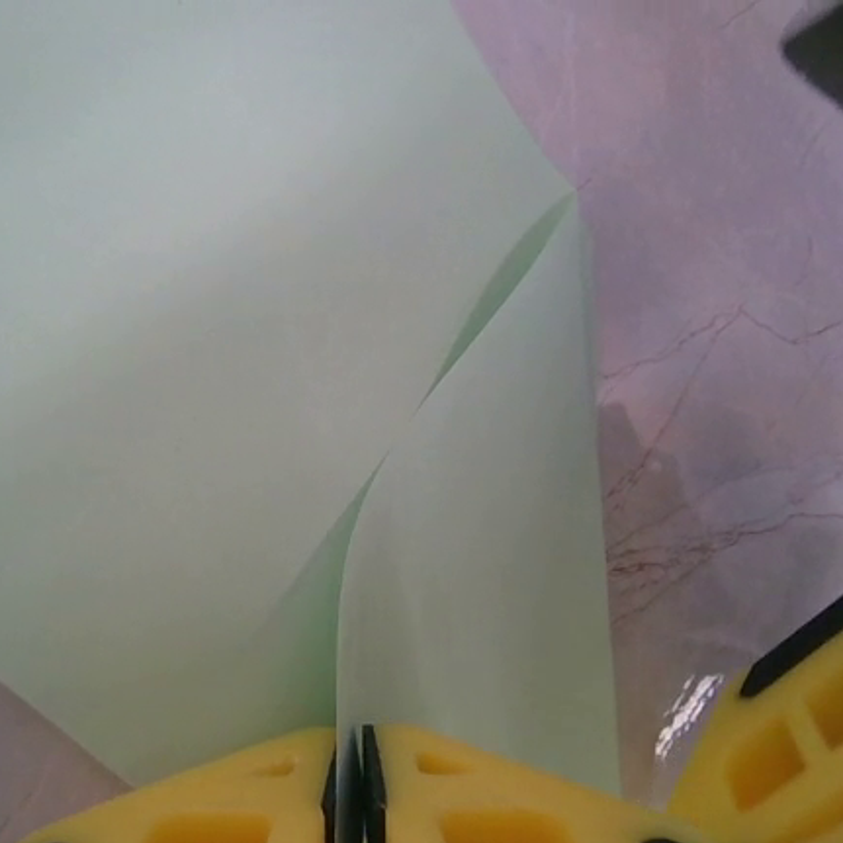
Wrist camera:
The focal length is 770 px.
**Does the paper near (108,282) lie left or right of the jaws?
[A] right
[B] left**
B

**At what distance from the camera does the paper near (108,282) appear?
[A] 8.2 centimetres
[B] 4.6 centimetres**
A

**In the tool frame, what's the up-or-down component of the offset to the paper near (108,282) from the tool axis?
[A] down by 5.4 centimetres
[B] up by 5.4 centimetres**
B

